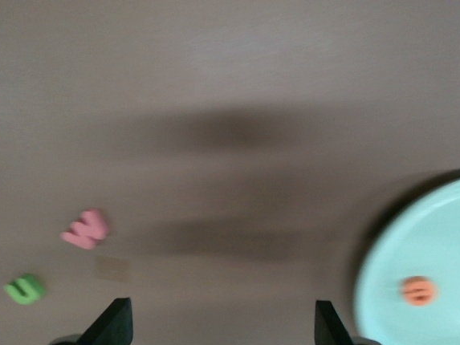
how far r the fingers from the blue plate located at column 443, row 240
Give it in inches. Use a full sentence. The gap from the gripper tips to the blue plate located at column 443, row 240 is around 7 inches.
